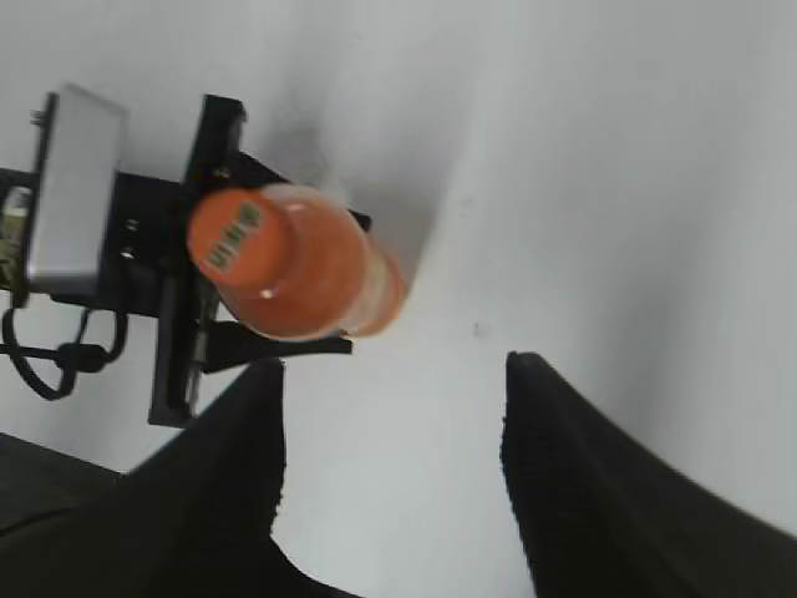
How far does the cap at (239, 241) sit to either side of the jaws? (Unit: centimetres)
Maybe 4.5 centimetres left.
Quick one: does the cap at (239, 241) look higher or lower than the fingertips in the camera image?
The cap at (239, 241) is higher in the camera image.
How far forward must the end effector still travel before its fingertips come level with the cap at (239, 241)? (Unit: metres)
0.071 metres ahead.
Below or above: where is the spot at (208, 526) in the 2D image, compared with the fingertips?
In the 2D image, the spot at (208, 526) is below the fingertips.
